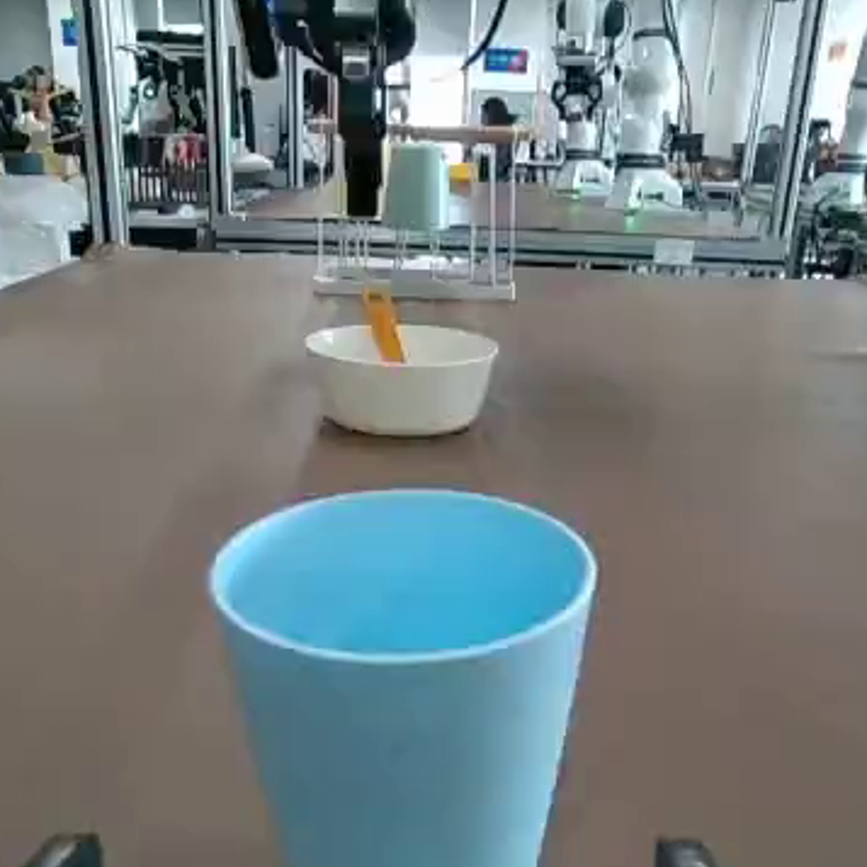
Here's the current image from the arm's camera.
From the tips of the fingers, how far forward along the approach axis is the blue cup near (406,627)? Reply in plain English.
Roughly 0.077 m.
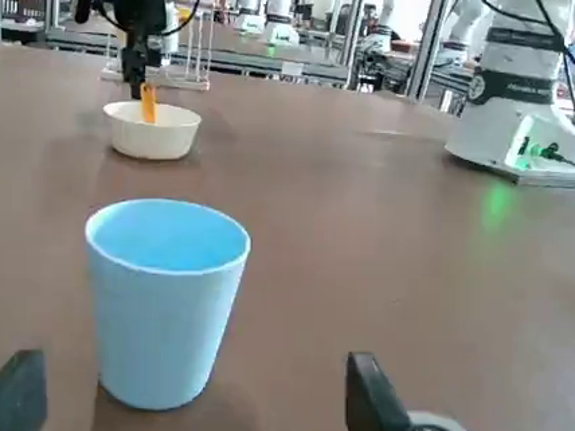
From the tips of the fingers, how far forward along the approach axis is the light-blue cup? Reply in plain English.
Roughly 0.067 m.
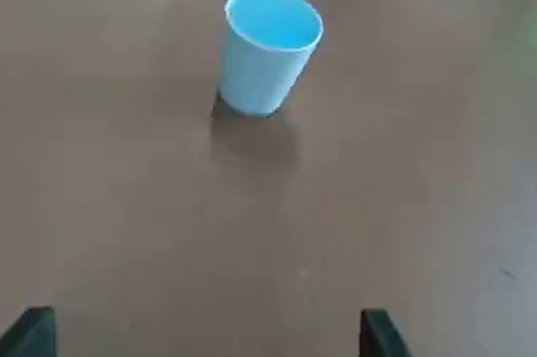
From the tips of the fingers, how far forward along the approach axis is the small light-blue cylindrical plastic cup? Reply in plain English.
Roughly 0.299 m.
